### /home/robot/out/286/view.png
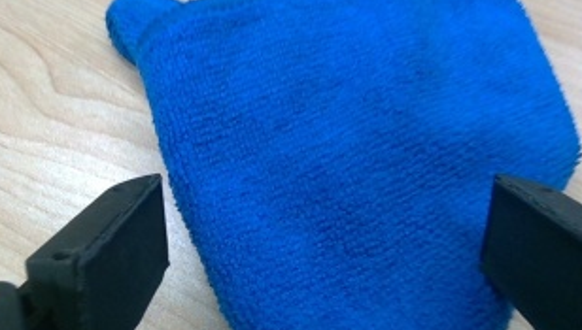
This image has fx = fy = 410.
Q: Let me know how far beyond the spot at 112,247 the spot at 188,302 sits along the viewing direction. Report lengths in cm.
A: The spot at 188,302 is 4.9 cm farther back.
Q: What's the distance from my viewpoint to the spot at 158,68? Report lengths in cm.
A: Depth: 11.3 cm.
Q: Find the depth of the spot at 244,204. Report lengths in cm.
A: Estimated at 9.6 cm.
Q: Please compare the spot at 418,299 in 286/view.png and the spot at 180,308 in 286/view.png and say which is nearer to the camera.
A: Pretty sure it's the spot at 418,299 in 286/view.png.
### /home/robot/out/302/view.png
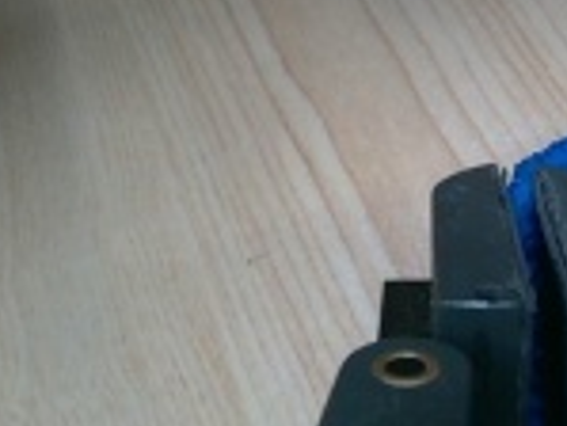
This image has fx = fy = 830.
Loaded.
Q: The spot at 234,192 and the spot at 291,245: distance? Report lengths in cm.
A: The distance is about 1.5 cm.
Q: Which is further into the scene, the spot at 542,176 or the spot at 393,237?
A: The spot at 393,237 is farther.
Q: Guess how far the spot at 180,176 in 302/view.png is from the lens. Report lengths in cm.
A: About 15.0 cm from the camera.
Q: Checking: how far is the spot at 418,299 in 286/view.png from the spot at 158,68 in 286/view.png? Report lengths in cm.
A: Roughly 8.9 cm in a straight line.
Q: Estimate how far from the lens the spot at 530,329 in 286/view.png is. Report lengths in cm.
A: Close to 11.9 cm.
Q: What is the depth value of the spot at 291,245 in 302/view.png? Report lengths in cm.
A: The depth is 13.8 cm.
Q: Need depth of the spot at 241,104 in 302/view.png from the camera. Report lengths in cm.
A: 15.5 cm.
